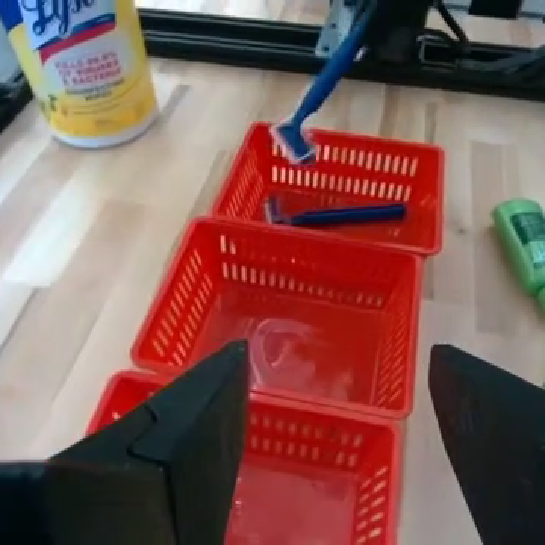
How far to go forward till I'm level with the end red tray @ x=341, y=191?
325 millimetres
